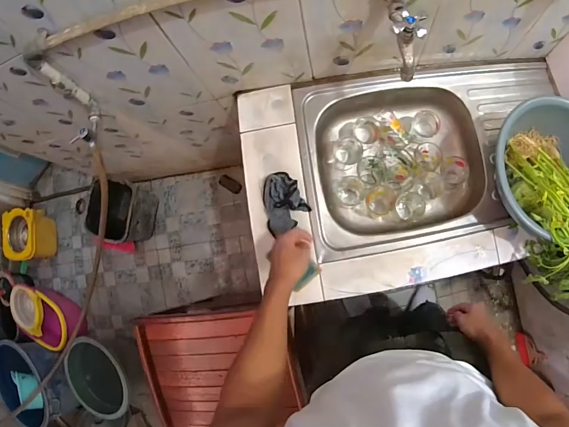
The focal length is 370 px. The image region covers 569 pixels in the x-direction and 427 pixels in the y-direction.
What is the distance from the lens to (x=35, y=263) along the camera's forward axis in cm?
171.1

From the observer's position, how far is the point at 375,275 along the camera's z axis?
75.2cm

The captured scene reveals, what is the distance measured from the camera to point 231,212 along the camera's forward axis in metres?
1.525

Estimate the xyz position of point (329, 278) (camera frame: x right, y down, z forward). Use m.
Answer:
(0.093, 0.138, 0.773)

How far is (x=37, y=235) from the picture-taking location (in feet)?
4.763

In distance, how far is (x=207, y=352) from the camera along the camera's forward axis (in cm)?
89.7

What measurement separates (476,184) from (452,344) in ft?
1.421

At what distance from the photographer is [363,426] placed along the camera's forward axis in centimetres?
27.6

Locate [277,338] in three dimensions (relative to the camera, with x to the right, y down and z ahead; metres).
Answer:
(-0.015, 0.178, 0.509)

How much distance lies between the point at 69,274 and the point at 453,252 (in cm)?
177.1

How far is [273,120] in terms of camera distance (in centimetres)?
81.4

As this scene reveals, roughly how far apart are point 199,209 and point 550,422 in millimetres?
1440

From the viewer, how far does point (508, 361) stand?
0.447 metres

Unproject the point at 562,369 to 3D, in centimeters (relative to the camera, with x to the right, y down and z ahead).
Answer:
(90.9, 57.6, 91.6)

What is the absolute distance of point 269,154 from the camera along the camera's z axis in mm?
830
